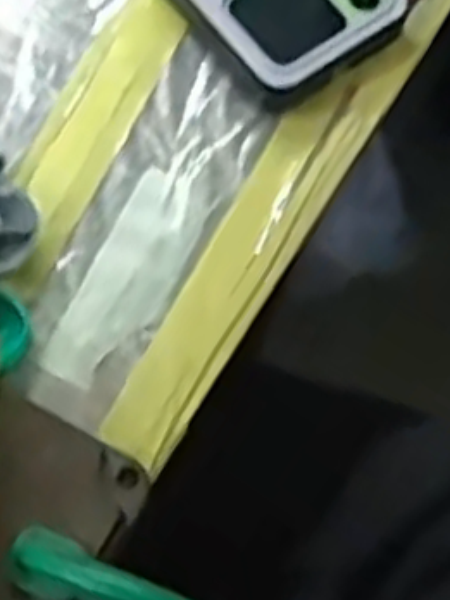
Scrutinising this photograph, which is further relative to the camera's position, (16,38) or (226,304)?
(16,38)

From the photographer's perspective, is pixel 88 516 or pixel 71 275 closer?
pixel 88 516

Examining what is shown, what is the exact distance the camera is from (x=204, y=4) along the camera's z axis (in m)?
0.449

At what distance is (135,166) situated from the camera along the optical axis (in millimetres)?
436

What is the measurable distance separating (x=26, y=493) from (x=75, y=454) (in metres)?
0.023

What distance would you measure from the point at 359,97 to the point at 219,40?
0.064m

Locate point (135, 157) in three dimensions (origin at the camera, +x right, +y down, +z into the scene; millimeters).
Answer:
(-38, -60, 440)

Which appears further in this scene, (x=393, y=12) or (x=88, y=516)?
(x=393, y=12)

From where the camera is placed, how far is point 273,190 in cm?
43.8

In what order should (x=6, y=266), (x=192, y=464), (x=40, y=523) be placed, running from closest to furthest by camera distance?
(x=40, y=523)
(x=6, y=266)
(x=192, y=464)

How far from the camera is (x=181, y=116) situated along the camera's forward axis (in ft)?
1.478

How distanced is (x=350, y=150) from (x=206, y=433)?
0.137 m

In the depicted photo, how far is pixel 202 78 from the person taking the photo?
17.99 inches

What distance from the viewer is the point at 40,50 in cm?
45.9

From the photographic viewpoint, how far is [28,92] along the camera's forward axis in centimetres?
45.1

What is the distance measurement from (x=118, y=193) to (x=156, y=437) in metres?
0.106

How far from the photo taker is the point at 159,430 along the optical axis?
39.7 centimetres

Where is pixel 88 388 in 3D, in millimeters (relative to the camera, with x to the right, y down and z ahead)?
(-54, 35, 404)

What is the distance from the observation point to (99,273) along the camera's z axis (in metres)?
0.421

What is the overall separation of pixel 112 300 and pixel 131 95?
96mm

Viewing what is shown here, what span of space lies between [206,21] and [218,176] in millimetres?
67

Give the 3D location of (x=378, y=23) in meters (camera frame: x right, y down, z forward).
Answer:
(0.064, -0.116, 0.453)

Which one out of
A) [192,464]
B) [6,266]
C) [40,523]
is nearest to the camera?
[40,523]
